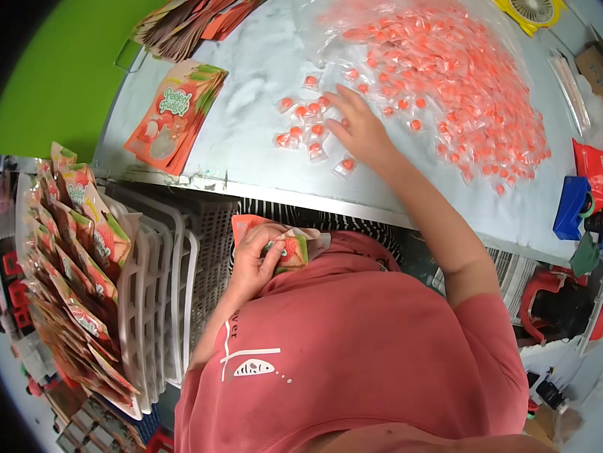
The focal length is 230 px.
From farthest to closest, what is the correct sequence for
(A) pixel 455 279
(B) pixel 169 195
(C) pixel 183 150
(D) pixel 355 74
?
(B) pixel 169 195
(C) pixel 183 150
(D) pixel 355 74
(A) pixel 455 279

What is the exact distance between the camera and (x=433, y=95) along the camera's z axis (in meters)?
0.360

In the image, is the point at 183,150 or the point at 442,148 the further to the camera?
the point at 183,150

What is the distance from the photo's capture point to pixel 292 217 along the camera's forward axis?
56.4cm

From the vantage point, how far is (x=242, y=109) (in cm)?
41.3

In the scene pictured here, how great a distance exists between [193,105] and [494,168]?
0.664 meters

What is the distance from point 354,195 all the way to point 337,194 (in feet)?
0.102

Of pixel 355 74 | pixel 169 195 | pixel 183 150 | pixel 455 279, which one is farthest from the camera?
pixel 169 195

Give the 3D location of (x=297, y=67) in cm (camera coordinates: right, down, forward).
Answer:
(-1.8, -32.2, 39.0)

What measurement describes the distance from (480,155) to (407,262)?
81.1 centimetres

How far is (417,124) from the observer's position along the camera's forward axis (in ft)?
1.245

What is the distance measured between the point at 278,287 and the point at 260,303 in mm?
65

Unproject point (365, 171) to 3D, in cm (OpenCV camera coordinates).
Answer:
(11.8, -10.2, 41.0)

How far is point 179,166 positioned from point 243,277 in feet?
0.897

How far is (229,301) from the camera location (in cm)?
35.4

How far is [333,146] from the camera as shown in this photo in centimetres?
40.8

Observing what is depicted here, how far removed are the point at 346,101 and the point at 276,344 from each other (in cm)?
36.1

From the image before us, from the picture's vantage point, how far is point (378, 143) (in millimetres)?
324

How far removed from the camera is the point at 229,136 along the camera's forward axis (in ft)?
1.375

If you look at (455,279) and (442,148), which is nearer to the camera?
(455,279)

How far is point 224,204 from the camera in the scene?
2.809ft

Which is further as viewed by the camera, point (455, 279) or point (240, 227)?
point (240, 227)

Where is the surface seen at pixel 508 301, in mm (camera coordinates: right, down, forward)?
(734, 264, 546)
